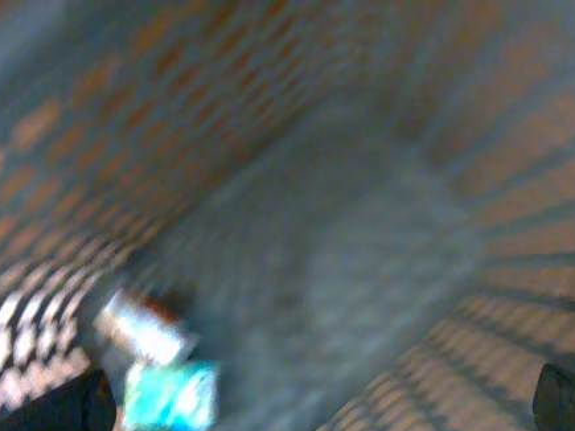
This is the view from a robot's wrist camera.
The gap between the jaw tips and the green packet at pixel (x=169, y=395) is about 322 millimeters.
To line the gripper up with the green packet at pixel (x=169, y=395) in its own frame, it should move 136 millimeters to the left and 211 millimeters down.
